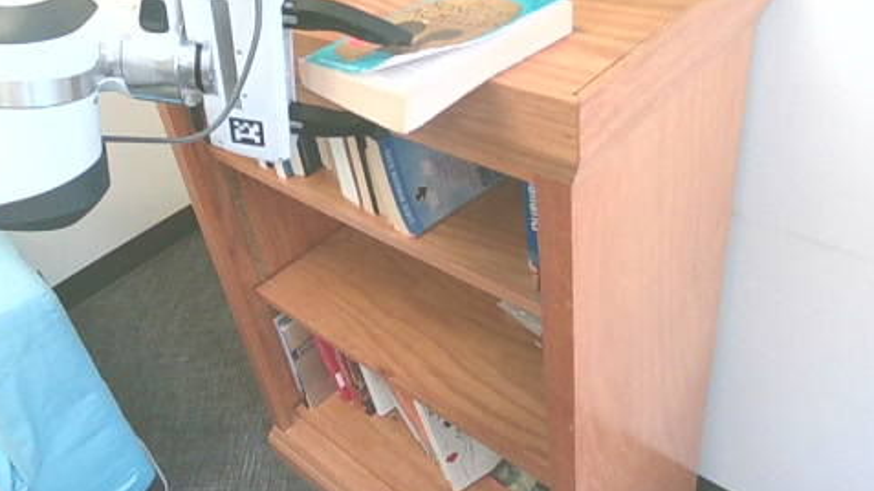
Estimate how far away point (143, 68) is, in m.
0.568
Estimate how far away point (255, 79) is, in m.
0.589
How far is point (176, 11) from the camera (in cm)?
54.6
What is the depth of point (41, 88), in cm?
49.8
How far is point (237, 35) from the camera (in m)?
0.561
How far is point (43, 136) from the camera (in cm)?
51.1
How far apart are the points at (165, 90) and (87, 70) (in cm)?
6.8
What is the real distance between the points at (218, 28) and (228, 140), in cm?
11.9
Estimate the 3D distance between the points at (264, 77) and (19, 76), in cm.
17.9
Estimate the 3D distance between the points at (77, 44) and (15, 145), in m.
0.083
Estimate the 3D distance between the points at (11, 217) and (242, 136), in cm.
19.6
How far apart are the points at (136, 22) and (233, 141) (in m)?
0.134
